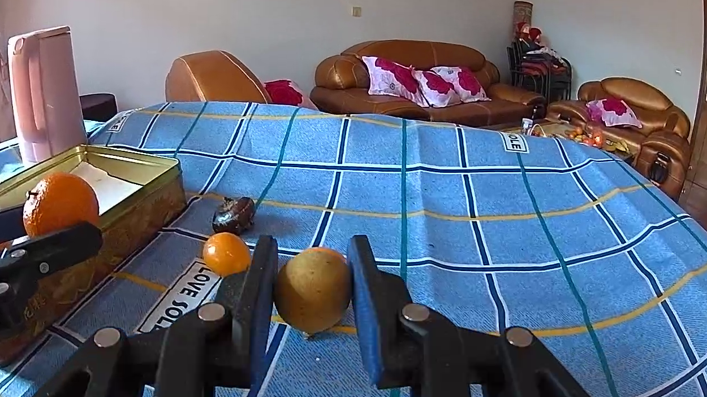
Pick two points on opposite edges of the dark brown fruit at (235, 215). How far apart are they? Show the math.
True size ≈ 3.9 cm
Edges: (213, 214), (254, 216)
Size in pixels = √((254 - 213)² + (216 - 214)²) = 41 px
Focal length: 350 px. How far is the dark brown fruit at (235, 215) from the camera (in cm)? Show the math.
Distance from the camera = focal length × true size / size in pixels = 350 × 3.9 / 41 = 33.3 cm
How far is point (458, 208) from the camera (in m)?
0.347
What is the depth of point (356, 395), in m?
0.162
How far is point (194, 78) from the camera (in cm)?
141.6
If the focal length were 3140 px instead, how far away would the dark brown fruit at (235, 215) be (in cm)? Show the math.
Distance from the camera = focal length × true size / size in pixels = 3140 × 3.9 / 41 = 298.7 cm
